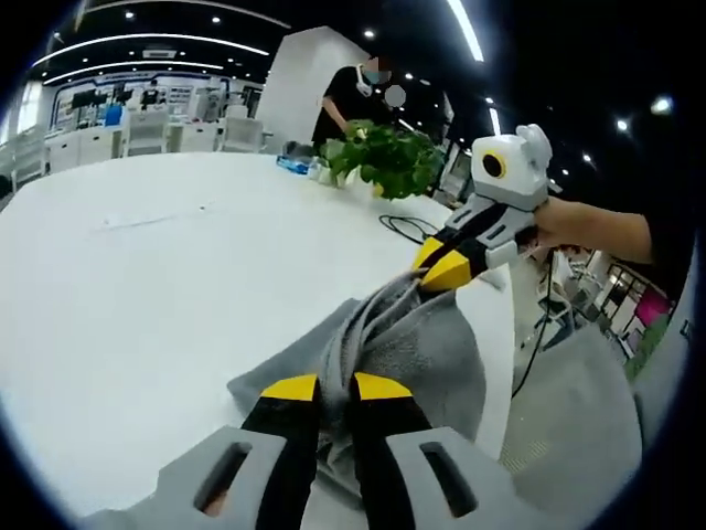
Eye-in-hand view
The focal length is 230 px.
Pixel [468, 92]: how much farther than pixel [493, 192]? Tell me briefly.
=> The gap is 253.0 centimetres.
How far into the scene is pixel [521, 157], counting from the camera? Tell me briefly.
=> The depth is 15.0 centimetres.
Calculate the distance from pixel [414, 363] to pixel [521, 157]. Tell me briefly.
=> Looks like 19.9 centimetres.
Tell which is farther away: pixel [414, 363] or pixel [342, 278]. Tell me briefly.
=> Pixel [342, 278].
